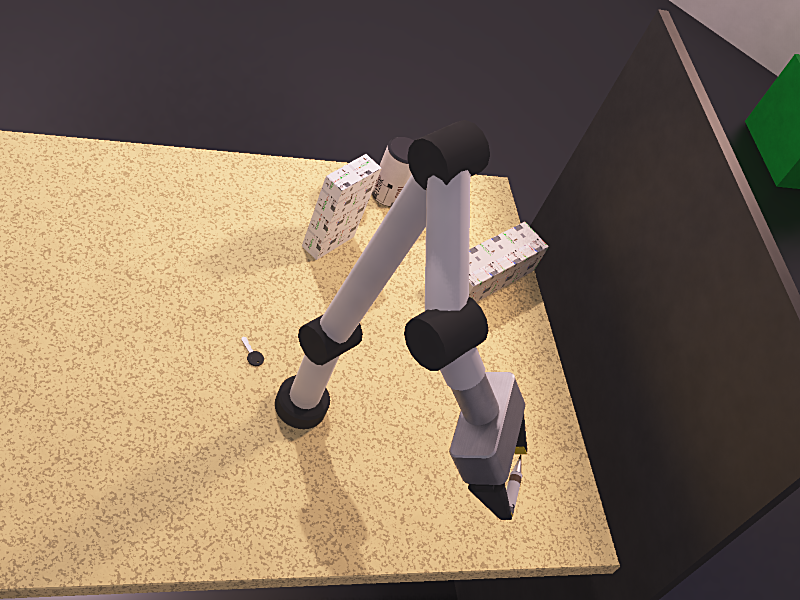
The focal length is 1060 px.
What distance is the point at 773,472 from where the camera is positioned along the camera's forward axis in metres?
1.482

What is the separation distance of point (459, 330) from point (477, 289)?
28.35 inches

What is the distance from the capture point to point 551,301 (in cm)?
214.5

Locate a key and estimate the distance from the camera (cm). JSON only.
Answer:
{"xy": [252, 354], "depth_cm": 166.6}

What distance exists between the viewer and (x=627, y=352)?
73.27 inches

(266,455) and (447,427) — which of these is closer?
(266,455)

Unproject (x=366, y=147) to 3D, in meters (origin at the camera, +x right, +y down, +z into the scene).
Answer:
(-0.107, -0.486, 3.381)

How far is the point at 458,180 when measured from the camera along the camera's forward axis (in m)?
1.137

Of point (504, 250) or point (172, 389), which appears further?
point (504, 250)

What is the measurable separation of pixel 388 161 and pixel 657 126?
467 millimetres

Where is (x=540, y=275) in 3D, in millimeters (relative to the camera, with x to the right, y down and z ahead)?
(291, -51, 2197)

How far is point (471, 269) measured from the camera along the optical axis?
5.964ft

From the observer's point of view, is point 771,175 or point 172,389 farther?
point 771,175

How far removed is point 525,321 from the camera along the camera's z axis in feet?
6.173

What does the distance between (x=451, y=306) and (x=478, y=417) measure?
155mm

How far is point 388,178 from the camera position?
1.898 m

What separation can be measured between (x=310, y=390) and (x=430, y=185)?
1.677 feet

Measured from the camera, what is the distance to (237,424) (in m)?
1.587
